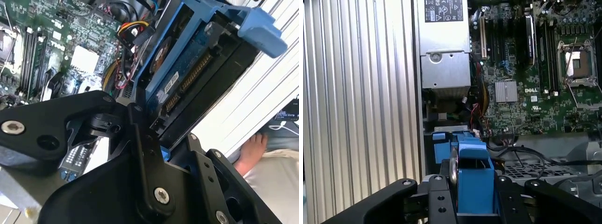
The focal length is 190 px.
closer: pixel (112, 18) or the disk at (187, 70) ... disk at (187, 70)
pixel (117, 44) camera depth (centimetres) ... 33.9
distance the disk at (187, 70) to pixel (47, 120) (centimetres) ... 7.3
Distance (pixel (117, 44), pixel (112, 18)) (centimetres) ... 4.5
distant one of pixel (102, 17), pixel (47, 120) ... pixel (102, 17)
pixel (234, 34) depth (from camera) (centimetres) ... 8.2
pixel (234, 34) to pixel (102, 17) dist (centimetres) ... 28.9
